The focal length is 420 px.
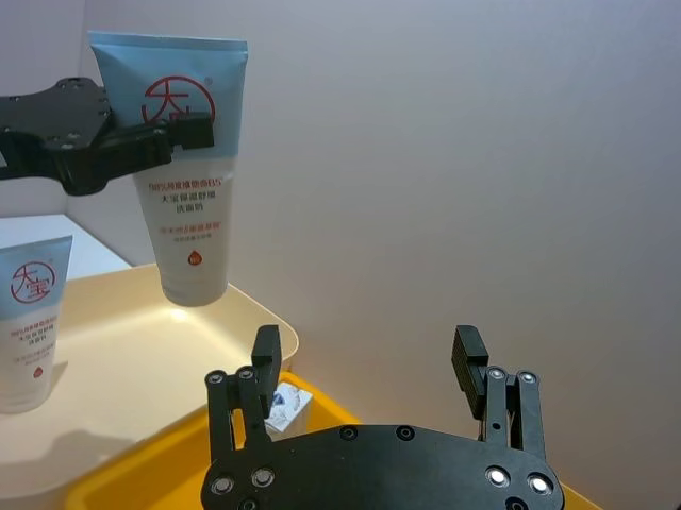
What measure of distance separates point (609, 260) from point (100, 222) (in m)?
0.77

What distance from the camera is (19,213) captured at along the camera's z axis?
0.75 m

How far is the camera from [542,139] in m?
0.37

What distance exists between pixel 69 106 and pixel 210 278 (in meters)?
0.13

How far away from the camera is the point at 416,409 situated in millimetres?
474

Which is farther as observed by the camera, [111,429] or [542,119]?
[111,429]

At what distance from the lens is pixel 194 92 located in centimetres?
21.8

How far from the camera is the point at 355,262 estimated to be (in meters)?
0.49

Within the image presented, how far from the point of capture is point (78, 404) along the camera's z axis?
1.417ft

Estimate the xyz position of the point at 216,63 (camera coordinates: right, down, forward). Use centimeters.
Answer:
(-6.5, -10.0, 21.6)

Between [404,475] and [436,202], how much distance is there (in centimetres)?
34.8

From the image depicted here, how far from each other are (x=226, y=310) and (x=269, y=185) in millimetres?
194

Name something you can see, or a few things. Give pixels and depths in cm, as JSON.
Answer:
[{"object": "pale blue-and-white plastic tube", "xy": [193, 181], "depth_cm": 24.4}]

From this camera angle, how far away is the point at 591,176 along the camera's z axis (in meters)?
0.35

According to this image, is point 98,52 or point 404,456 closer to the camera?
point 404,456

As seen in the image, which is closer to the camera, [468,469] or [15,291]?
[468,469]

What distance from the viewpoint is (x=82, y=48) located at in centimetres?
73.4

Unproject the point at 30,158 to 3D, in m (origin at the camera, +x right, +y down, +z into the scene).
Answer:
(-0.150, -0.046, 0.199)
